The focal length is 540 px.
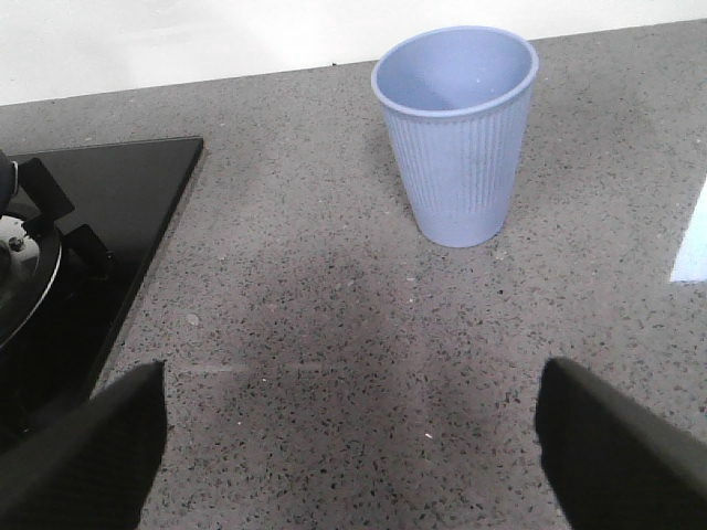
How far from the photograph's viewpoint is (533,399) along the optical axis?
0.26 meters

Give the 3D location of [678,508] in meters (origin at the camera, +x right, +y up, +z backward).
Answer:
(0.041, -0.033, -0.070)

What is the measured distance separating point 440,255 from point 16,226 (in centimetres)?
29.7

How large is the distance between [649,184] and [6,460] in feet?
1.17

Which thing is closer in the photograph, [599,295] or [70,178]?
[599,295]

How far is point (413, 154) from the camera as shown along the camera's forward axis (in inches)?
10.61

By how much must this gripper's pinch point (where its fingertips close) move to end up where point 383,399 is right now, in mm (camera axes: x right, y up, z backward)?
(13, -42, -158)

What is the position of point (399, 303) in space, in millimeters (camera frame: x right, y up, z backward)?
(24, -29, -313)

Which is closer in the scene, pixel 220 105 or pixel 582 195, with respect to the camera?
pixel 582 195

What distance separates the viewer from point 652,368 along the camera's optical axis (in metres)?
0.26

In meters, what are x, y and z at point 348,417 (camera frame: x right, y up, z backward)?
(-0.005, -0.083, -0.273)

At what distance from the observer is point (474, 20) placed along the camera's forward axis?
469 mm

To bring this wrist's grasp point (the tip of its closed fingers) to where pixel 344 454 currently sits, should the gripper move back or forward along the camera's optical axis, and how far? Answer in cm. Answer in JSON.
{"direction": "forward", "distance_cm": 14.3}

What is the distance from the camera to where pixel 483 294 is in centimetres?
30.6

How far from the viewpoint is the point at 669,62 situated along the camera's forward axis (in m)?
0.42

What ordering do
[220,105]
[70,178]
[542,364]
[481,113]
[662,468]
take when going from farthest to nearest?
1. [220,105]
2. [70,178]
3. [542,364]
4. [481,113]
5. [662,468]

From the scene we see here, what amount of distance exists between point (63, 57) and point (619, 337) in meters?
0.55

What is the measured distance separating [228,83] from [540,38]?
290 mm

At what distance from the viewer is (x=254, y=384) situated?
0.970 feet

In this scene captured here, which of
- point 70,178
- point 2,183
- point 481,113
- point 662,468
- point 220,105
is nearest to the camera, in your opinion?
point 662,468

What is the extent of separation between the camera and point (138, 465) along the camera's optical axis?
0.10 meters

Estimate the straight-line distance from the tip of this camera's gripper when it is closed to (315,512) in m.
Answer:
0.15

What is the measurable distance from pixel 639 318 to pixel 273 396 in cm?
19.4

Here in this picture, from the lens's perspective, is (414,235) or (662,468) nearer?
(662,468)

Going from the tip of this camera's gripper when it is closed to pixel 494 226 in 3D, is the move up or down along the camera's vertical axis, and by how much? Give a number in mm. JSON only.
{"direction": "up", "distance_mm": 48}

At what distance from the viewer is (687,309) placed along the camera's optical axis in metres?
0.28

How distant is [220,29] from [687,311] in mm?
433
